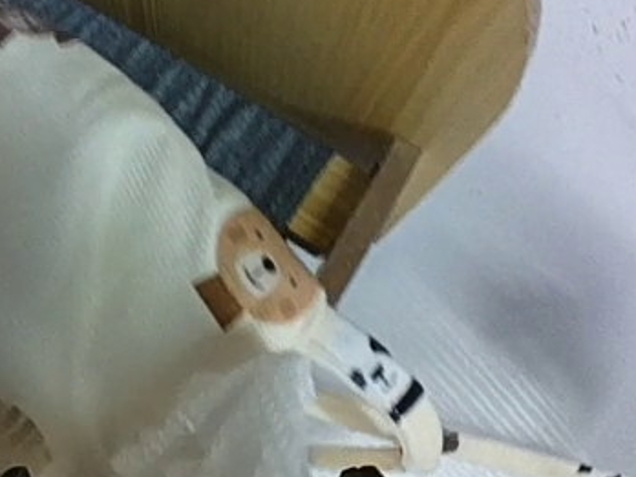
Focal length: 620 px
**Depth check: which is nearer the camera, pixel (238,238) or pixel (614,183)?**
pixel (238,238)

**Depth check: which is nearer the camera, pixel (563,218) or pixel (180,183)?**
pixel (180,183)

**Depth check: which is nearer the camera, pixel (379,209) or pixel (94,328)?**
pixel (94,328)

**Distance of pixel (284,180) from the lens? (Unit: inches)**
7.7

**How far is pixel (238,238) to pixel (94,328)? (Unit: inches)**
1.5

**Estimate, in the real 3D scene, the distance from pixel (614,183) to pixel (284,180). (Unit: inches)**
8.4

